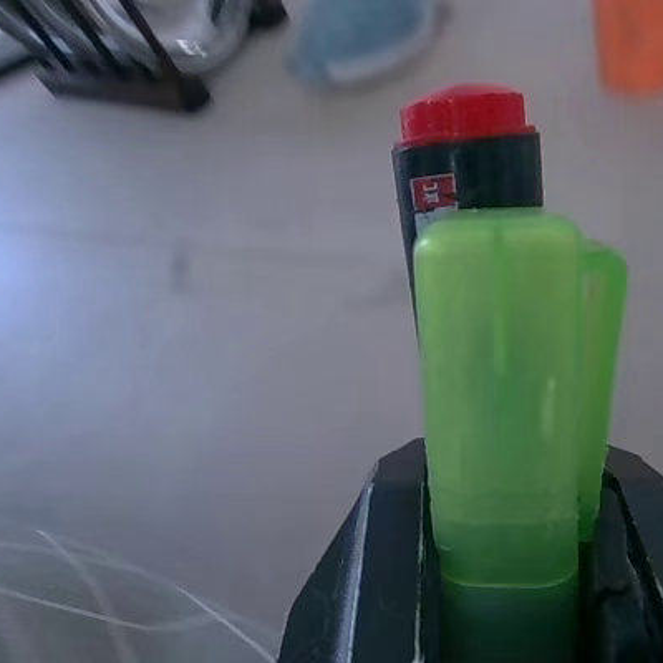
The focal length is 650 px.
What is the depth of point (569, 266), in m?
0.059
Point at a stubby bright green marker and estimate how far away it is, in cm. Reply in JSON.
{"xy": [508, 382], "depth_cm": 6.0}
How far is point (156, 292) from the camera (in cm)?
38.2
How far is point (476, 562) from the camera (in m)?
0.064
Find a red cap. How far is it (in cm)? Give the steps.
Pixel: (466, 111)
Edge pixels: (402, 119), (522, 105)
Apparent size = sqrt((522 - 402)**2 + (119 - 105)**2) = 121 px
Physical size ~ 1.5 cm
Depth = focal length * physical size / apparent size = 650 * 1.5 / 121 = 8.1 cm
